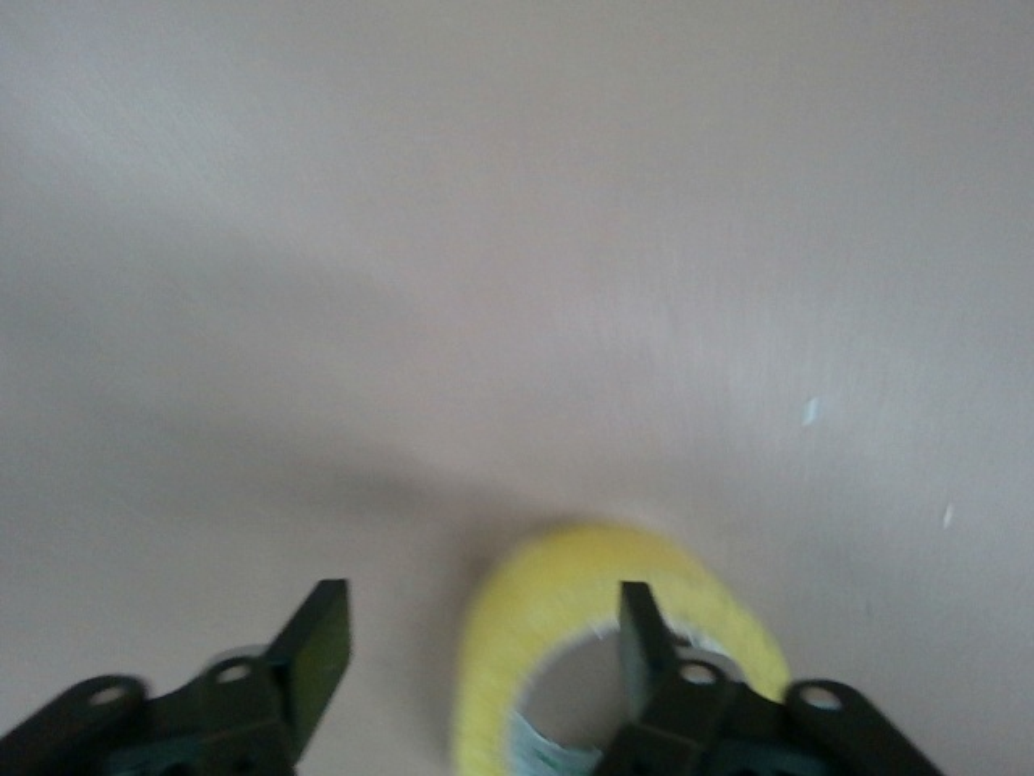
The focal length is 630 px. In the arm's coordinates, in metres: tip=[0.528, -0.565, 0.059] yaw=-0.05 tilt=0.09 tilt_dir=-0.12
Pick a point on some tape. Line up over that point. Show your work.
Tape: at (551, 594)
Where the gripper would land: (478, 547)
Offset right in the image ≈ 0.023 m
Offset up in the image ≈ -0.006 m
Image right, in the arm's axes = (cos(yaw), sin(yaw)) = (cos(-0.05), sin(-0.05)) = (0.999, -0.050)
Image up, in the arm's axes = (-sin(yaw), cos(yaw)) = (0.050, 0.999)
Move = offset right × image right + offset up × image up = 0.023 × (0.999, -0.050) + (-0.006) × (0.050, 0.999) = (0.023, -0.007) m
Target = tip + move = (0.528, -0.565) + (0.023, -0.007) = (0.551, -0.572) m
Distance to move = √(0.023² + (-0.007)²) = 0.024 m
Lined up already (within 0.02 m)? 0.024 ≥ 0.02, so no
